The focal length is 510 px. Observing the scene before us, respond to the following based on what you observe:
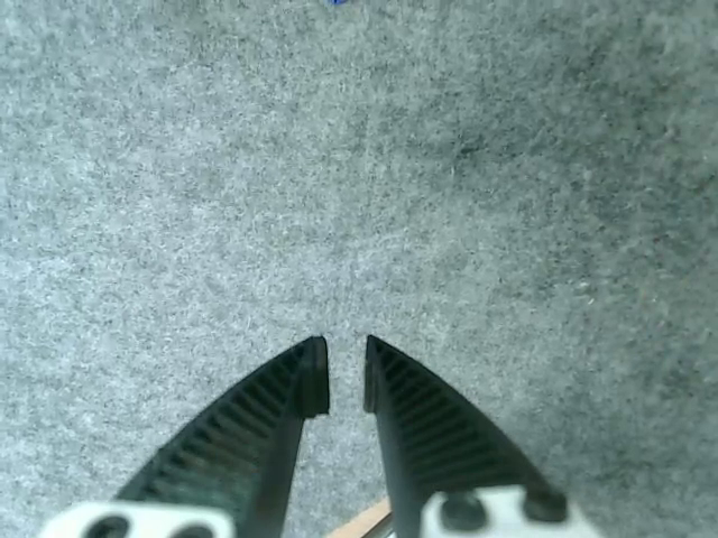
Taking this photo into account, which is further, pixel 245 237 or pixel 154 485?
pixel 245 237

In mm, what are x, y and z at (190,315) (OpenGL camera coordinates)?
(-57, -18, -185)

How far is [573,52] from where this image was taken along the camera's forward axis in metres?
0.165

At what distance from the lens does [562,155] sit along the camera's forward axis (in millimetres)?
175

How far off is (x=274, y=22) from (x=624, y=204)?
5.21 inches

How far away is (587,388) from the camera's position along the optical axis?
0.662 ft

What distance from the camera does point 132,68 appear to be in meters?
0.163

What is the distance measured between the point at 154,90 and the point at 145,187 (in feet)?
0.106

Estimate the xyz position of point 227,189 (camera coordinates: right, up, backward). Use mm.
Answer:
(-42, 26, -177)

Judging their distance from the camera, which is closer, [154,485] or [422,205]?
[154,485]

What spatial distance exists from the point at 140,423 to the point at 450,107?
0.162 meters

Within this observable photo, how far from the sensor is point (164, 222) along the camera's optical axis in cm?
17.8

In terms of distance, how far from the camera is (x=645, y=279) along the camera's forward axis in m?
0.188

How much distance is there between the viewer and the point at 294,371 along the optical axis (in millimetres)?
121

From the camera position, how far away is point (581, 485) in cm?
21.2

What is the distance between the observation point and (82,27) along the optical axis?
0.157 m

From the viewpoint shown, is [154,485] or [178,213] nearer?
[154,485]

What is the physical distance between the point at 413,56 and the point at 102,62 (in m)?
0.098

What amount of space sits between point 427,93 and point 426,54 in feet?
0.039

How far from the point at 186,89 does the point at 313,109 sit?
4.1 cm

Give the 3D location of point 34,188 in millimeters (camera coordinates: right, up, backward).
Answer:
(-107, 26, -174)
